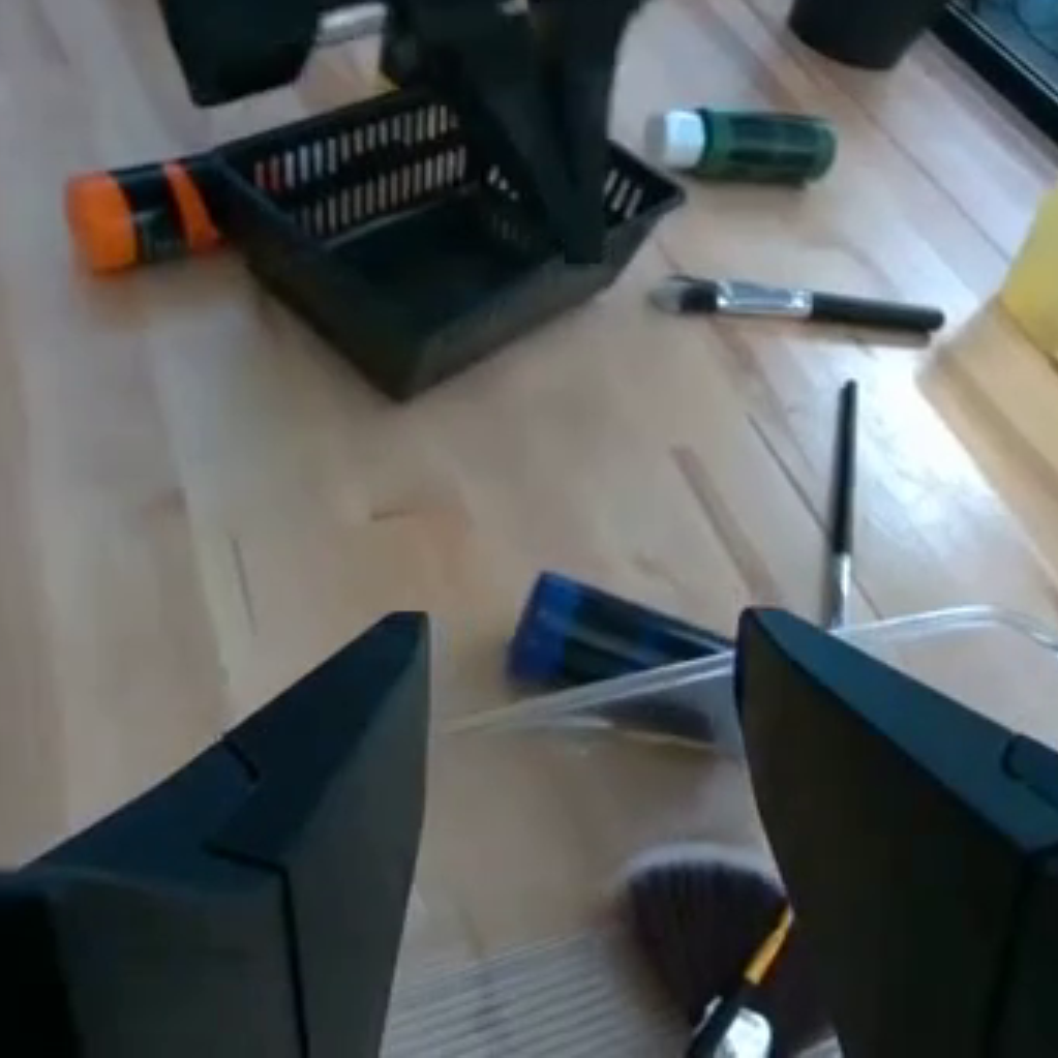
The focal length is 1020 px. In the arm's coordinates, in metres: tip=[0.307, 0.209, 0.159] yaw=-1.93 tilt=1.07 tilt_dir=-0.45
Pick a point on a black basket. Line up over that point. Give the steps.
Black basket: pixel (426, 234)
Spot straight below the gripper: (439, 1038)
Error right in the image ~ -0.021 m
Error up in the image ~ 0.308 m
Image right, in the arm's axes = (cos(yaw), sin(yaw)) = (cos(-1.93), sin(-1.93)) = (-0.352, -0.936)
Image up, in the arm's axes = (-sin(yaw), cos(yaw)) = (0.936, -0.352)
Move = error right * image right + error up * image up = -0.021 * (-0.352, -0.936) + 0.308 * (0.936, -0.352) = (0.296, -0.089) m
Target = tip + move = (0.307, 0.209) + (0.296, -0.089) = (0.603, 0.120) m
Length of the move = sqrt(0.296**2 + (-0.089)**2) = 0.309 m
Lined up before the move (within 0.02 m)? 0.309 >= 0.02, so no
